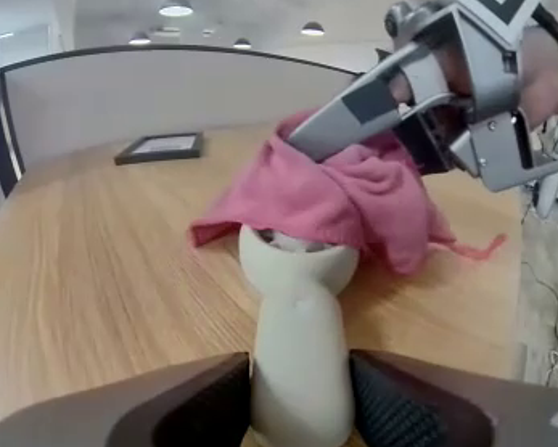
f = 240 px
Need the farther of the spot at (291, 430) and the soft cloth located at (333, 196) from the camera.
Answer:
soft cloth located at (333, 196)
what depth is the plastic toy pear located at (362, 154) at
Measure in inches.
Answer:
Not in this picture
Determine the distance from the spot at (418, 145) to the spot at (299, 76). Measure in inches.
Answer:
34.5
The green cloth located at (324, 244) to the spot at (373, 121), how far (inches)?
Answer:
Not in the image
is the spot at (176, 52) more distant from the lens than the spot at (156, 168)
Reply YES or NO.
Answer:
YES
